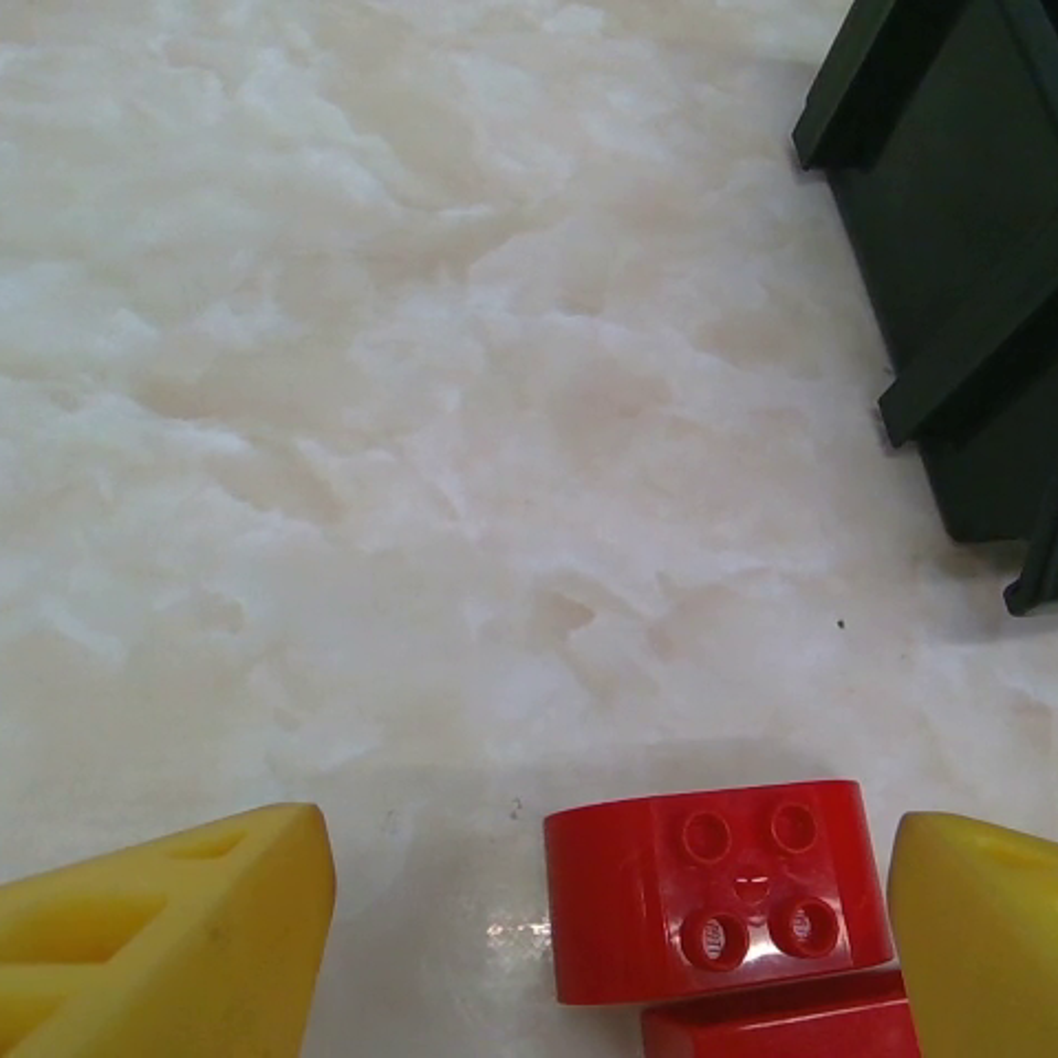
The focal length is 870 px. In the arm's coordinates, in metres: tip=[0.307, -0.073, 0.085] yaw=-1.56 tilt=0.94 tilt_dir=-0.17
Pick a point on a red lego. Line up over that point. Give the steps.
Red lego: at (719, 893)
Spot straight below the gripper: (514, 897)
Error right in the image ≈ 0.031 m
Error up in the image ≈ 0.000 m
Image right, in the arm's axes = (cos(yaw), sin(yaw)) = (cos(-1.56), sin(-1.56)) = (0.011, -1.000)
Image up, in the arm's axes = (-sin(yaw), cos(yaw)) = (1.000, 0.011)
Move = error right × image right + error up × image up = 0.031 × (0.011, -1.000) + 0.000 × (1.000, 0.011) = (0.000, -0.031) m
Target = tip + move = (0.307, -0.073) + (0.000, -0.031) = (0.307, -0.104) m
Distance to move = √(0.000² + (-0.031)²) = 0.031 m
Lined up before the move (within 0.02 m)? 0.031 ≥ 0.02, so no
